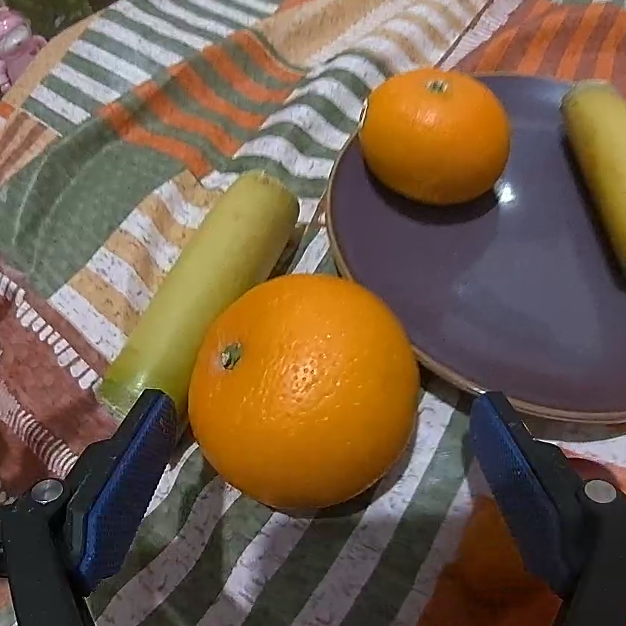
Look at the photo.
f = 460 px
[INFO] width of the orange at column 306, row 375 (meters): 0.059
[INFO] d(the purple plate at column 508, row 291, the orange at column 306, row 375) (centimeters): 9.7
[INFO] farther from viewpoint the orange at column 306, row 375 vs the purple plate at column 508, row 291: purple plate
